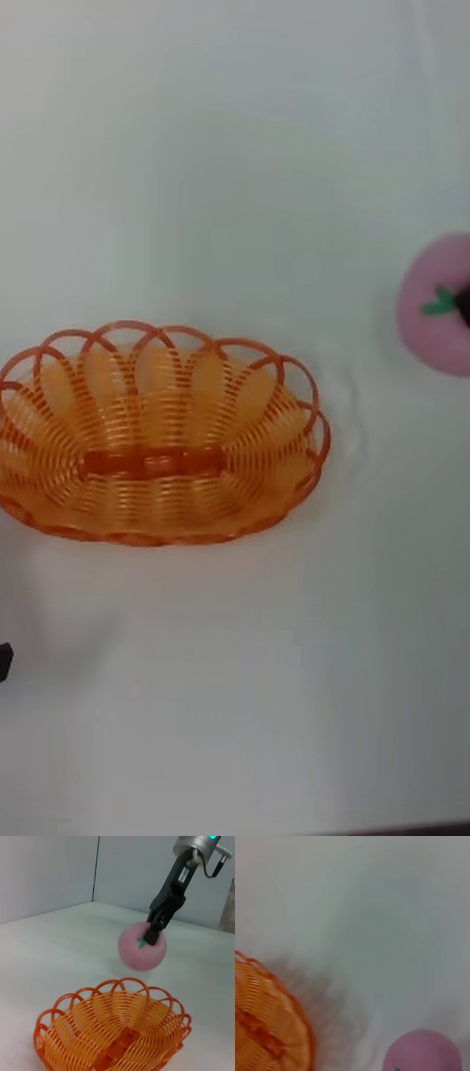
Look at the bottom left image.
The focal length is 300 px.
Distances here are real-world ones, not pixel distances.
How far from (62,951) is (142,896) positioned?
0.402m

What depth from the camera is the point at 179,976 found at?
1.565 feet

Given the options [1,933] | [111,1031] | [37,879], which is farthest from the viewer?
[37,879]

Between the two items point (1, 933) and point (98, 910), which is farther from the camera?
point (98, 910)

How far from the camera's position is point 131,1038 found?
0.306 m

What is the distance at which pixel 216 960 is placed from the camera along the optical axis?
56.7 cm

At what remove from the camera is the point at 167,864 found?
0.792m

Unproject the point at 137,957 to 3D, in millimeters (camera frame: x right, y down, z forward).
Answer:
(28, 6, 416)

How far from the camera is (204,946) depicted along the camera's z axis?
0.637 meters

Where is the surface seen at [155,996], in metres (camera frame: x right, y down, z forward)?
(0.052, 0.058, 0.404)

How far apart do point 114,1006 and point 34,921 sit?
0.374 m

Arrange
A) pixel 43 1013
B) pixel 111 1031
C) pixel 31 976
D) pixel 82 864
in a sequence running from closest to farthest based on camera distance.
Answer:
pixel 43 1013
pixel 111 1031
pixel 31 976
pixel 82 864

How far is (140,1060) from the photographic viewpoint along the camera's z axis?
277mm

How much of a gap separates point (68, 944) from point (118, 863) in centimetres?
38.8

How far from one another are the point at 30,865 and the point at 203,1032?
48.0 cm

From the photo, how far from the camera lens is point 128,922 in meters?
0.734

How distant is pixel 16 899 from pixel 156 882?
0.382 m

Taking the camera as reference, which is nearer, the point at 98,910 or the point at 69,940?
the point at 69,940

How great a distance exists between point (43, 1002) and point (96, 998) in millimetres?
76

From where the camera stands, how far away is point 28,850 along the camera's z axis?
0.607 metres

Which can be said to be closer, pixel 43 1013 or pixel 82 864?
pixel 43 1013

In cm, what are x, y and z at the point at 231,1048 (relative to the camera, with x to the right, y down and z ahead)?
(12.3, 10.3, 32.1)

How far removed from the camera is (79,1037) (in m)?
0.286
